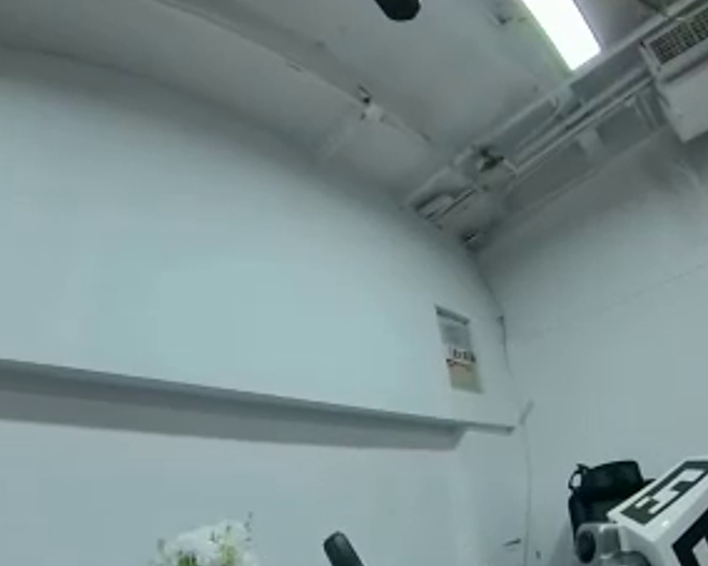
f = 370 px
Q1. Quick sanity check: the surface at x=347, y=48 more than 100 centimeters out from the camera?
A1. yes

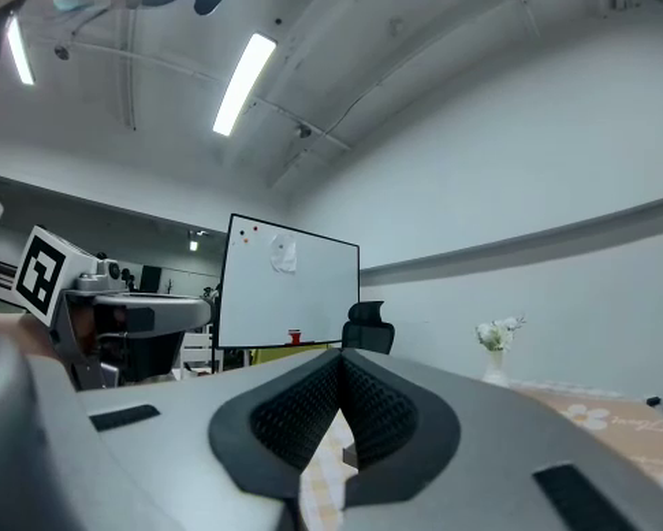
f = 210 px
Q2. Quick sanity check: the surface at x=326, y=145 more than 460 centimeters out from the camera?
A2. no

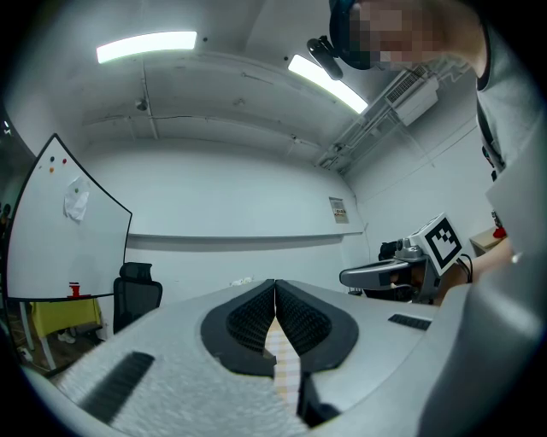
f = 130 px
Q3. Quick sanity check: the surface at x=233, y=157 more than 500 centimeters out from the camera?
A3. no

